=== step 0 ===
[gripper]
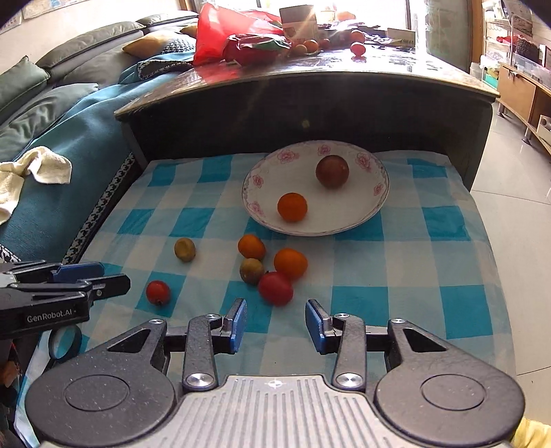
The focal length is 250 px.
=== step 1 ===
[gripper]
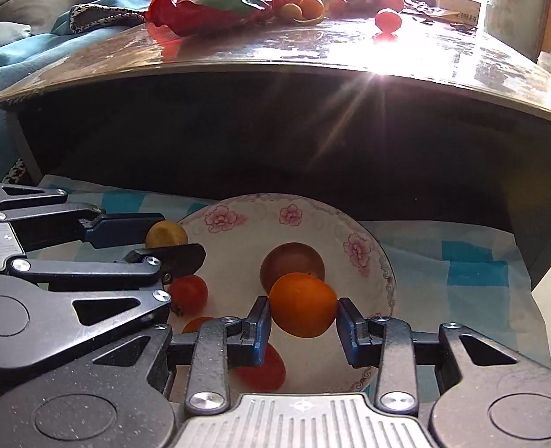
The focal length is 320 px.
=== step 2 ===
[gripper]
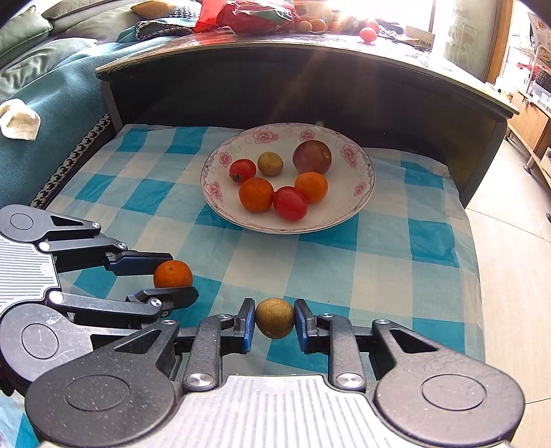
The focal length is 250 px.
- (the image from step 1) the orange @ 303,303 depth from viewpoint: 13 cm
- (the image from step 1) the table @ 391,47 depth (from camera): 23 cm
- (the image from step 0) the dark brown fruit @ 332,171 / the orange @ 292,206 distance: 7 cm
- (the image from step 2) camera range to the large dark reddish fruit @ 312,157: 26 cm
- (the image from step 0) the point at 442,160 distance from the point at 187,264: 40 cm
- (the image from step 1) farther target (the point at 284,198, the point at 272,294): The point at 284,198
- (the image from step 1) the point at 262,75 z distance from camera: 20 cm
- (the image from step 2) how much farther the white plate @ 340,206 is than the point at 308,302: 4 cm
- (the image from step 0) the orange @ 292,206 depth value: 28 cm
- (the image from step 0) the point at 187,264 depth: 30 cm
